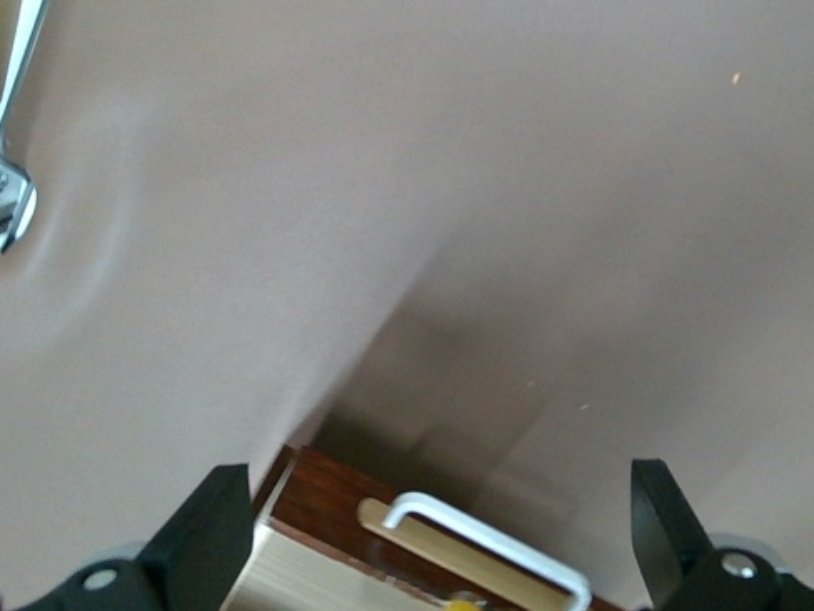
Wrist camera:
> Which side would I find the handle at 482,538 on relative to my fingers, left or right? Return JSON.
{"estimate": "right"}
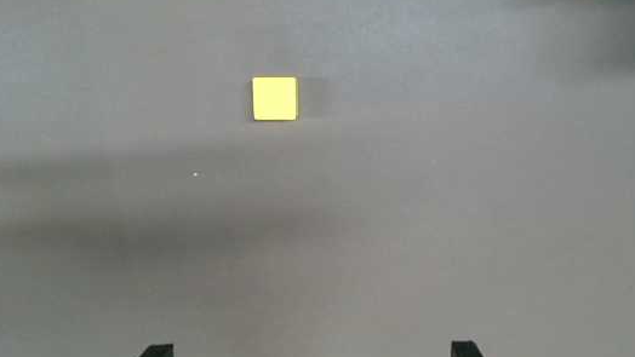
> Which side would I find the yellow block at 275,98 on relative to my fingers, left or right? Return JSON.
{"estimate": "left"}
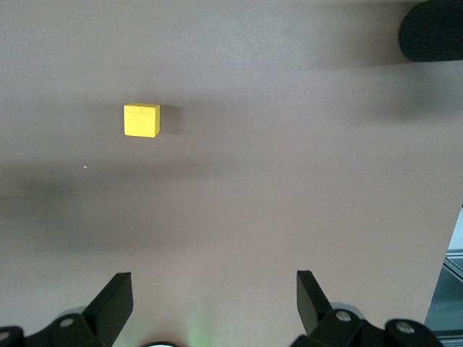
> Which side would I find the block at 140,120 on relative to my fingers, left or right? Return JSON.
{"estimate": "left"}
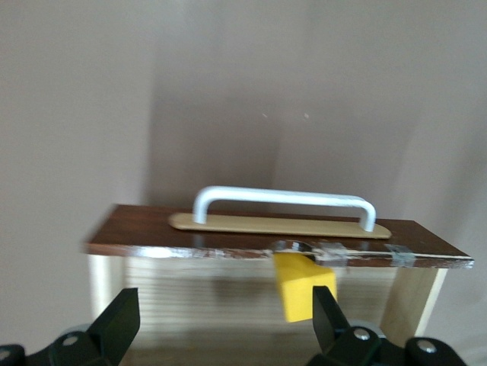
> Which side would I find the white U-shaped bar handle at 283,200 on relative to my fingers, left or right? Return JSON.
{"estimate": "right"}
